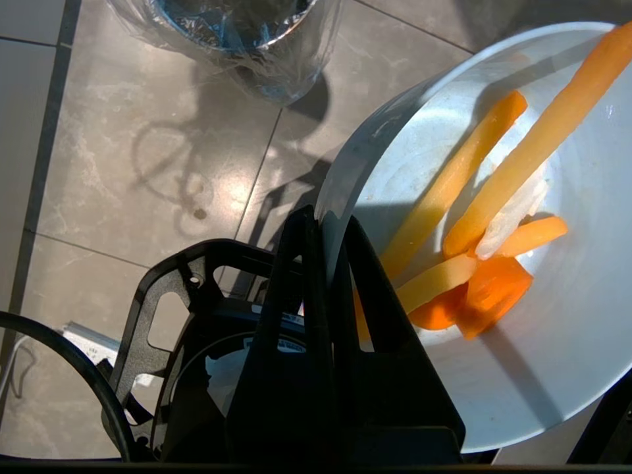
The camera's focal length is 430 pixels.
more distant of the trash bin @ (238,32) / pixel (100,435):
pixel (100,435)
distance between pixel (88,52) and the trash bin @ (238,32):
36 cm
distance from camera to pixel (154,223):
81 cm
pixel (22,35) camera distance:
50 cm
viewer distance to pixel (56,416):
94 cm
closest between pixel (90,340) and pixel (88,52):
pixel (88,52)
